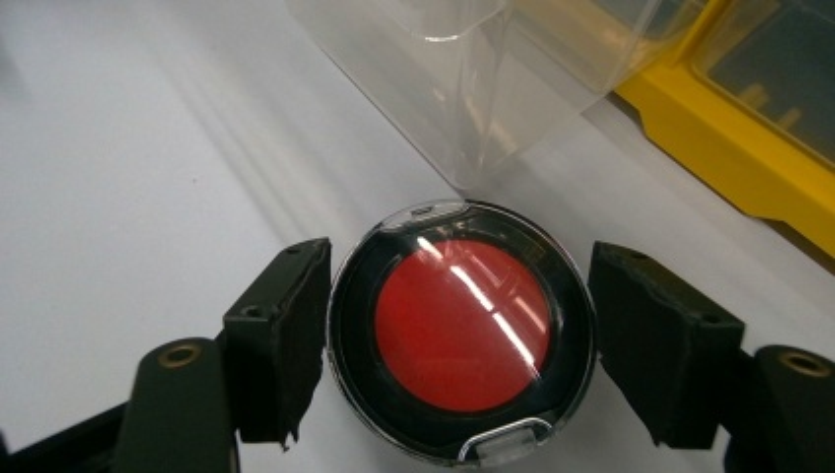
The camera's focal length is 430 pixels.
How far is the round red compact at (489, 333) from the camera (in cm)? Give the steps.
Physical size ≈ 5.4 cm
Opposite edges: (327, 333), (593, 333)
Apparent size = 593 - 327 = 266 px
Distance = focal length · physical size / apparent size = 430 · 5.4 / 266 = 8.7 cm
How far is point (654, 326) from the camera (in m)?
0.075
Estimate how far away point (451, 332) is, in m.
0.085
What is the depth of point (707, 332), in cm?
6.5
